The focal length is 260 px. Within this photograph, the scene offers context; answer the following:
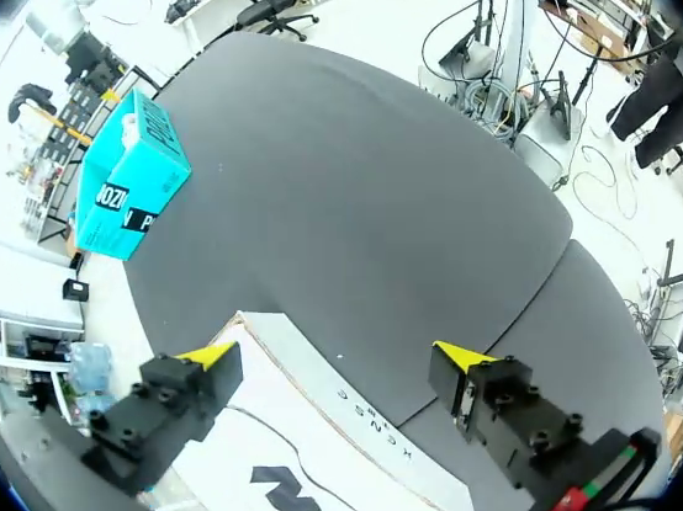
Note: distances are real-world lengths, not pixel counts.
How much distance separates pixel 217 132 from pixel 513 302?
2.023 ft

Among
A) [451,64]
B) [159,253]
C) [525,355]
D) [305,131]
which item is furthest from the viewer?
[451,64]

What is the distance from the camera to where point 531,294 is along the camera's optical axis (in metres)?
0.264

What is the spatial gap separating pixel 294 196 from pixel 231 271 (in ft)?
0.498

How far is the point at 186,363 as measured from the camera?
71 mm

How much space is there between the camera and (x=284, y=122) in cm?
42.3

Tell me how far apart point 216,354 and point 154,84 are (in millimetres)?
3411

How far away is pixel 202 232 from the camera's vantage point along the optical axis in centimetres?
41.3

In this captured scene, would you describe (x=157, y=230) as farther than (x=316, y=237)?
Yes

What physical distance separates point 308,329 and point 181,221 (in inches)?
13.15

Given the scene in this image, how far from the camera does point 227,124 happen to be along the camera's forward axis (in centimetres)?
47.0

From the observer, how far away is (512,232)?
0.288m

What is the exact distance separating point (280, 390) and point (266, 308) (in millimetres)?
119

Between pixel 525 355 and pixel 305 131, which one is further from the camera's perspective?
pixel 305 131

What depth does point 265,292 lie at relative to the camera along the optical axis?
0.355 metres

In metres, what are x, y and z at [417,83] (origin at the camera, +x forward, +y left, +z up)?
(1.260, -0.463, 1.030)

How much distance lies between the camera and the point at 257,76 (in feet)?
1.619

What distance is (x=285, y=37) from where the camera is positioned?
1737 millimetres

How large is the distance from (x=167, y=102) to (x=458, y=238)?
3.080ft

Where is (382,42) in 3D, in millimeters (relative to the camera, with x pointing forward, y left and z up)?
(1428, -323, 1578)

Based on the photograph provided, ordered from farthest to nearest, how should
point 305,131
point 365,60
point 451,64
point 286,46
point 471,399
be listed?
point 365,60, point 451,64, point 286,46, point 305,131, point 471,399

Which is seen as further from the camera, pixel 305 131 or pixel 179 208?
pixel 179 208

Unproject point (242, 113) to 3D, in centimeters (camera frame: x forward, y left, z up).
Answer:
(46.5, 20.9, 30.2)
